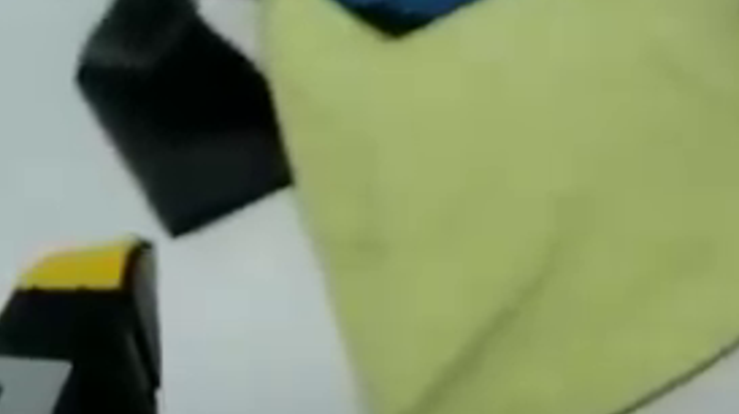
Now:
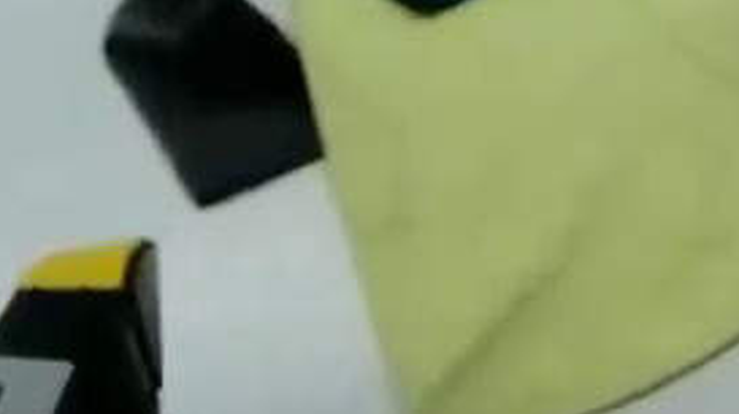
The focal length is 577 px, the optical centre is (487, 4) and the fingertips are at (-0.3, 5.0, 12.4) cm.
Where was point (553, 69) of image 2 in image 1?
[526, 87]
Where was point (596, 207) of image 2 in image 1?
[571, 223]
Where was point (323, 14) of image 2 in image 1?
[292, 39]
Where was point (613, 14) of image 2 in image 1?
[586, 29]
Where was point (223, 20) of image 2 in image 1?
[193, 46]
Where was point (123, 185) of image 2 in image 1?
[95, 212]
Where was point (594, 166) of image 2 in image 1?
[569, 184]
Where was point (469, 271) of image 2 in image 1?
[443, 294]
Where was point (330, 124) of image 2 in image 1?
[299, 150]
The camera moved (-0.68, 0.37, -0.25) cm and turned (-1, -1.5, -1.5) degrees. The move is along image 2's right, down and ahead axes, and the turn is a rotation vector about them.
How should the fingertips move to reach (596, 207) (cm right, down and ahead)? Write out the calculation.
In image 1: (571, 223)
Lens distortion: too large to triangulate
Estimated depth: about 20.5 cm
Right of the camera: about 4.1 cm
Down from the camera: about 7.6 cm
Offset = (right, down, depth) - fingertips = (4.1, 7.6, 20.5) - (-0.3, 5.0, 12.4) = (4.4, 2.6, 8.1) cm
Between the fingers? no
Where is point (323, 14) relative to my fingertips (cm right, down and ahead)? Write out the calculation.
In image 1: (292, 39)
Lens distortion: too large to triangulate
Estimated depth: about 26.1 cm
Right of the camera: about -7.6 cm
Down from the camera: about 0.5 cm
Offset = (right, down, depth) - fingertips = (-7.6, 0.5, 26.1) - (-0.3, 5.0, 12.4) = (-7.3, -4.5, 13.7) cm
Between the fingers? no
